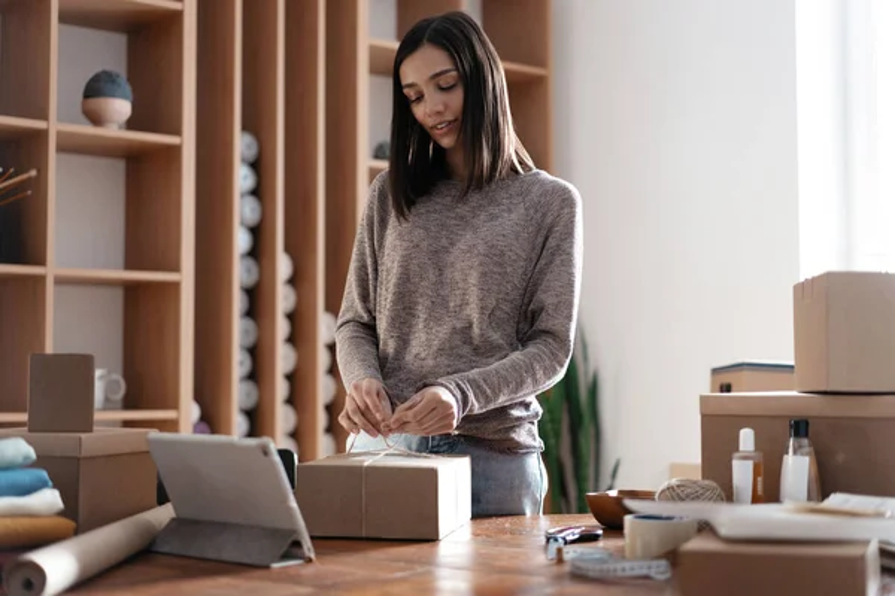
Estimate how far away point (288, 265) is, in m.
3.70
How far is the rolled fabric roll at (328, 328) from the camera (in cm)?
374.4
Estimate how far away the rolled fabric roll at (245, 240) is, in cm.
361.9
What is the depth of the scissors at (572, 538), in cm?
151.5
